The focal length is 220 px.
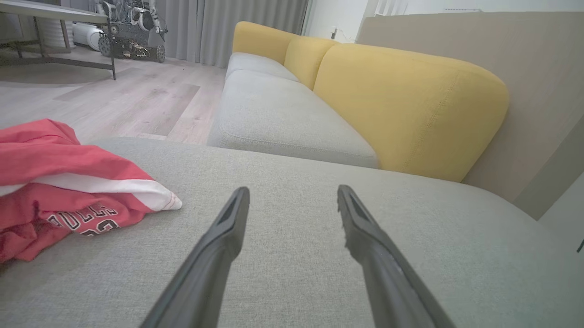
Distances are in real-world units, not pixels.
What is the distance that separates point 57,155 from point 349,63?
1232 millimetres

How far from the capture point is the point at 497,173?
0.727 metres

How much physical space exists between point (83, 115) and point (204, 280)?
161.9 centimetres

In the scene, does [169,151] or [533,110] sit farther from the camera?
[533,110]

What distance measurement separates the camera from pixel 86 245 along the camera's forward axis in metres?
0.218

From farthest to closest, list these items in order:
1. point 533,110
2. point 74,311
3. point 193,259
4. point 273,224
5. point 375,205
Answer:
point 533,110 > point 375,205 > point 273,224 > point 74,311 > point 193,259

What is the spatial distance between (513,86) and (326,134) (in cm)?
65.0

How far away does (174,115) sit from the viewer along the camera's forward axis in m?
1.453

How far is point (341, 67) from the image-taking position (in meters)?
1.252

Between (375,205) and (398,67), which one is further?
(398,67)

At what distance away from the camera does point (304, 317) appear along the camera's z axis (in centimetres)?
21.2

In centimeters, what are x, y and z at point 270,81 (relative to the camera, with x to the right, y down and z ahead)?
(-12.2, -53.0, 127.0)

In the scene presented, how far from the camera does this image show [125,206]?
0.245m

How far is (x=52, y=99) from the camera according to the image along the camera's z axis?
1.242 meters

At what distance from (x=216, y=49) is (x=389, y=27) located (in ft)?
8.929

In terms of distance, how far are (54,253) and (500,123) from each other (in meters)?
1.064

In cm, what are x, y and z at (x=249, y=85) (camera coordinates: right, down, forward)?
(-20.3, -42.0, 105.6)

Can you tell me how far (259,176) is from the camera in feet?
1.279

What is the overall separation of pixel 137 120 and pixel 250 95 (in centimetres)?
82.2

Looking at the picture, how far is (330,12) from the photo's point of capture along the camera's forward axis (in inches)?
90.05

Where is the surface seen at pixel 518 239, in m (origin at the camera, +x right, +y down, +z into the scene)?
(0.446, 0.130, 0.418)

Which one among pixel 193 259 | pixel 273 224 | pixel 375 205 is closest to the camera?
pixel 193 259

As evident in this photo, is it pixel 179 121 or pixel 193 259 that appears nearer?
pixel 193 259
